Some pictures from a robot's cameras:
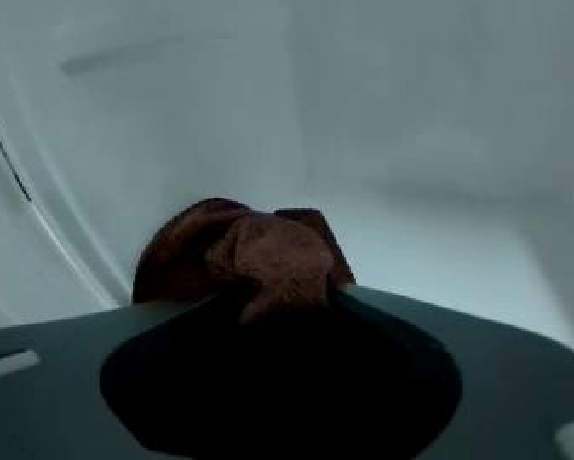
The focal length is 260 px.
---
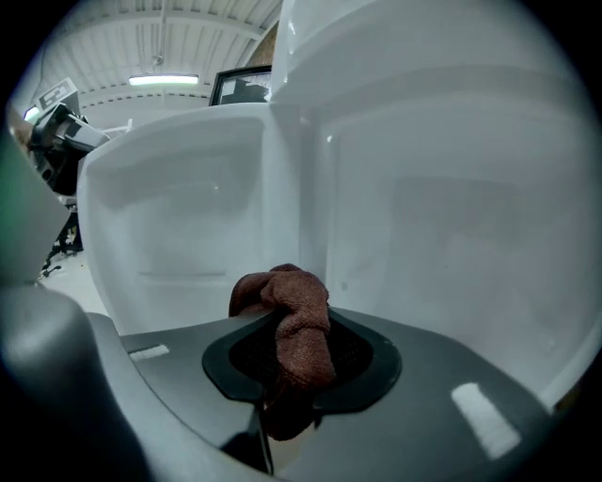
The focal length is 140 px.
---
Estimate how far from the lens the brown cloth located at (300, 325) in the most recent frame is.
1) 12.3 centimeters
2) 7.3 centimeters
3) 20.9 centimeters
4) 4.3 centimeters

2)

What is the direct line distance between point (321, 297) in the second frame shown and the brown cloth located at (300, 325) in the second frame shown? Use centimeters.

2.2 centimeters

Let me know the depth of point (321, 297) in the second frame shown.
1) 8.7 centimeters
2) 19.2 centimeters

1)

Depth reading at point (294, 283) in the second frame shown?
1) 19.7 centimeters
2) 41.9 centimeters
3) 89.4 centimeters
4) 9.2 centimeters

4)

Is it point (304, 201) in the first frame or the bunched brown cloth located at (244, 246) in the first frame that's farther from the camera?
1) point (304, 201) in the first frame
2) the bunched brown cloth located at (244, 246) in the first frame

1)

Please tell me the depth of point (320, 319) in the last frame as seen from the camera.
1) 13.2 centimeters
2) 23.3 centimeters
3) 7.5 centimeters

3)

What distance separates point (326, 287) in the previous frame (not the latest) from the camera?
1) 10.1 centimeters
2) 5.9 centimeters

1)

